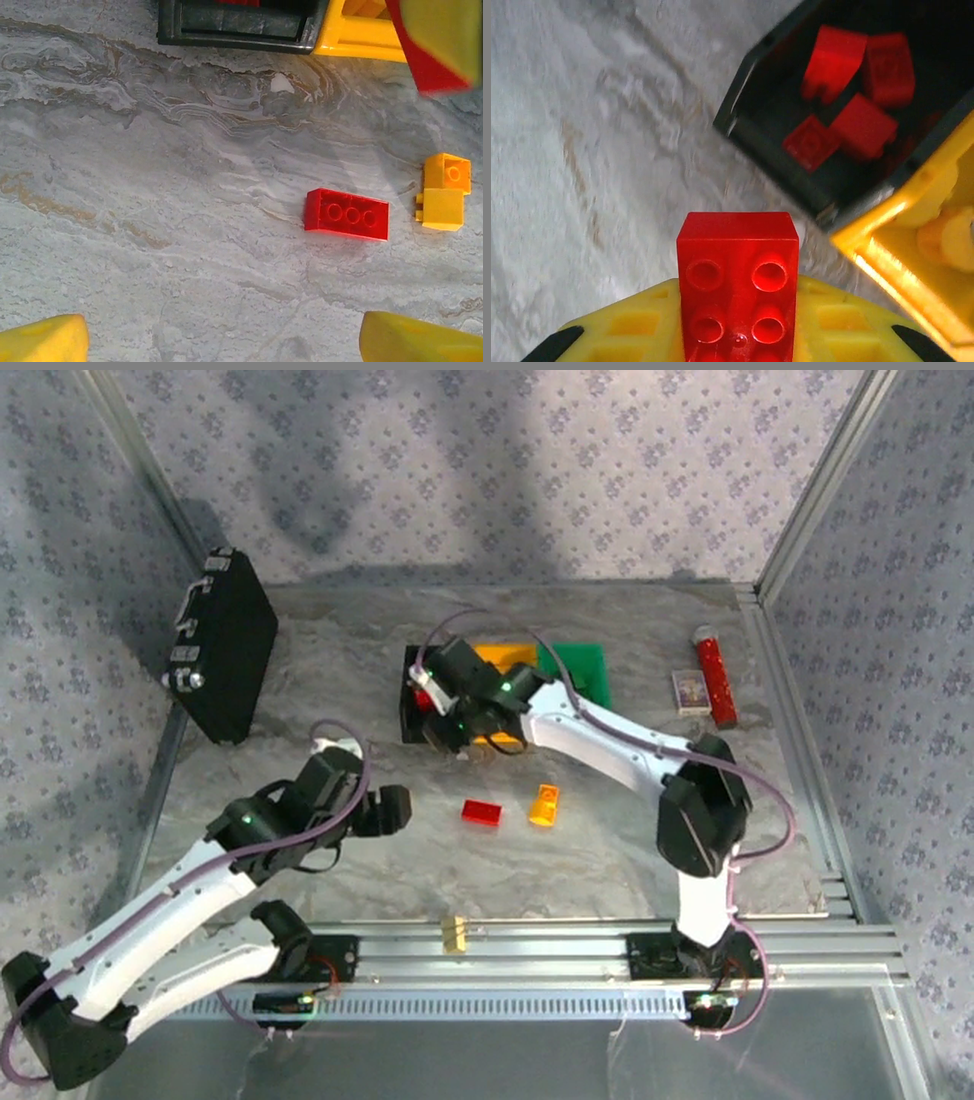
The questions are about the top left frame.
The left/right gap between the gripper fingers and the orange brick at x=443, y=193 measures 19 centimeters right.
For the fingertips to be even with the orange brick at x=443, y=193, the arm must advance 20 centimeters.
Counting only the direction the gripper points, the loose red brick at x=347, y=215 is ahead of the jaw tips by 16 centimeters.
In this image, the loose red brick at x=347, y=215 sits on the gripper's right.
